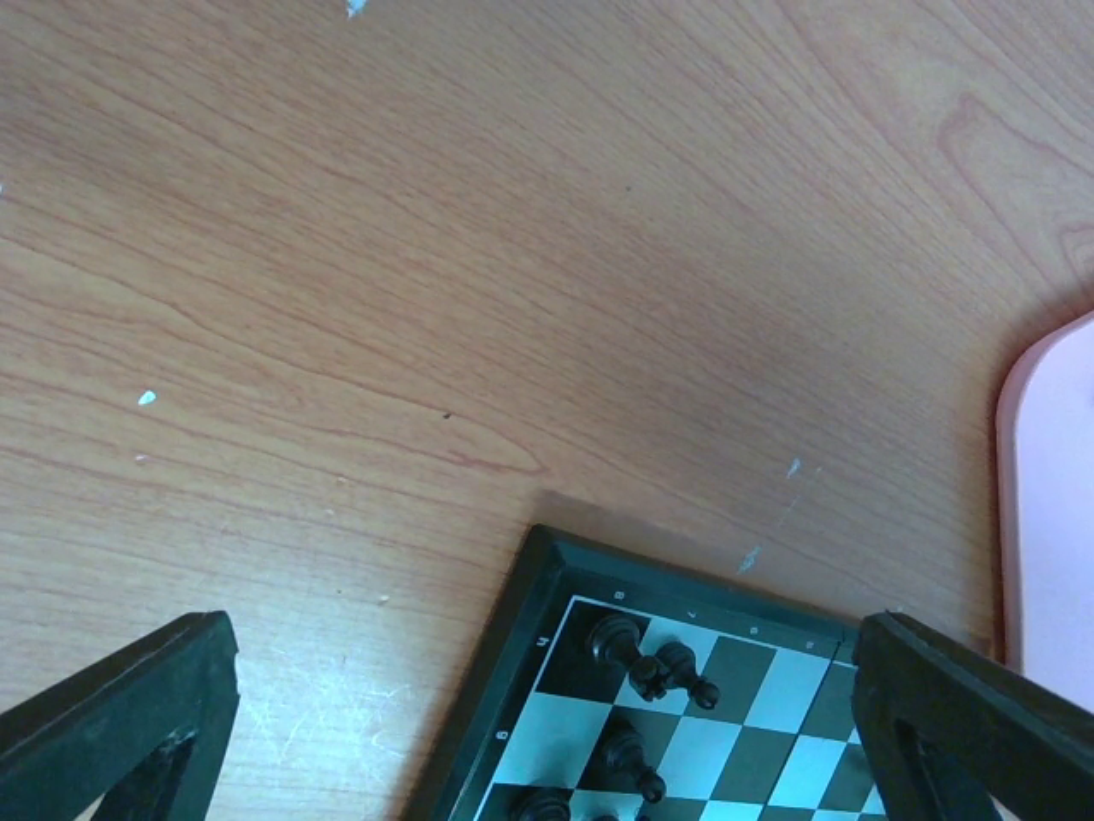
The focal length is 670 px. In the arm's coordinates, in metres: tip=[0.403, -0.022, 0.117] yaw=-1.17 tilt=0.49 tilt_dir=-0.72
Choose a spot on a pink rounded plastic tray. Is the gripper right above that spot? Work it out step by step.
Pink rounded plastic tray: at (1046, 402)
Going straight down, the gripper lands at: (385, 463)
Offset right in the picture: about 0.302 m
Offset up in the picture: about -0.010 m, after correcting for the viewing angle (in raw pixels, the point is above the landing spot)
Picture right, in the arm's axes = (cos(yaw), sin(yaw)) = (cos(-1.17), sin(-1.17)) = (0.390, -0.921)
Picture up, in the arm's axes = (-sin(yaw), cos(yaw)) = (0.921, 0.390)
Move = offset right * picture right + offset up * picture up = 0.302 * (0.390, -0.921) + (-0.010) * (0.921, 0.390) = (0.109, -0.282) m
Goal = tip + move = (0.403, -0.022) + (0.109, -0.282) = (0.512, -0.304) m
Length of the move = sqrt(0.109^2 + (-0.282)^2) = 0.302 m
Lined up (within 0.02 m)? 0.302 >= 0.02, so no
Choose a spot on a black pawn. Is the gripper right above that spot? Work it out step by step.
Black pawn: at (701, 688)
Going straight down, the gripper lands at: (385, 463)
Offset right in the picture: about 0.088 m
Offset up in the picture: about -0.077 m
Picture right, in the arm's axes = (cos(yaw), sin(yaw)) = (cos(-1.17), sin(-1.17)) = (0.390, -0.921)
Picture up, in the arm's axes = (-sin(yaw), cos(yaw)) = (0.921, 0.390)
Move = offset right * picture right + offset up * picture up = 0.088 * (0.390, -0.921) + (-0.077) * (0.921, 0.390) = (-0.037, -0.111) m
Goal = tip + move = (0.403, -0.022) + (-0.037, -0.111) = (0.366, -0.133) m
Length of the move = sqrt((-0.037)^2 + (-0.111)^2) = 0.117 m
Lined up (within 0.02 m)? 0.117 >= 0.02, so no
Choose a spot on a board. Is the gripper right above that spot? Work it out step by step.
Board: at (773, 753)
Going straight down, the gripper lands at: (385, 463)
Offset right in the picture: about 0.139 m
Offset up in the picture: about -0.133 m
Picture right, in the arm's axes = (cos(yaw), sin(yaw)) = (cos(-1.17), sin(-1.17)) = (0.390, -0.921)
Picture up, in the arm's axes = (-sin(yaw), cos(yaw)) = (0.921, 0.390)
Move = offset right * picture right + offset up * picture up = 0.139 * (0.390, -0.921) + (-0.133) * (0.921, 0.390) = (-0.068, -0.180) m
Goal = tip + move = (0.403, -0.022) + (-0.068, -0.180) = (0.335, -0.202) m
Length of the move = sqrt((-0.068)^2 + (-0.180)^2) = 0.192 m
Lined up (within 0.02 m)? 0.192 >= 0.02, so no
